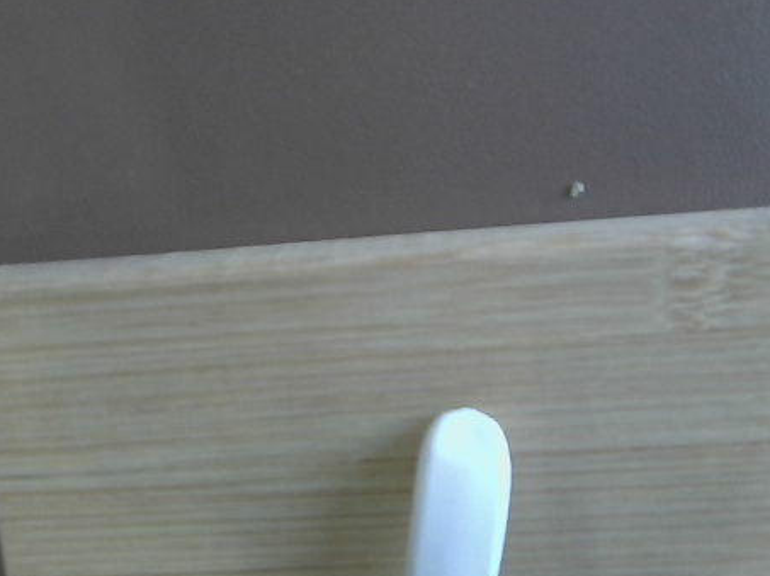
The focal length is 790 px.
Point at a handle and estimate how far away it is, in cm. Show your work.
Location: (454, 541)
Opposite edges: (412, 523), (505, 530)
Apparent span = √((505 − 412)² + (530 − 523)²) = 93 px
True span ≈ 1.7 cm
Distance from the camera = focal length × true span / apparent span = 790 × 1.7 / 93 = 14.4 cm
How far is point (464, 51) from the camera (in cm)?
15.6
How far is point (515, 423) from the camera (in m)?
0.15
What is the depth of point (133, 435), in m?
0.16
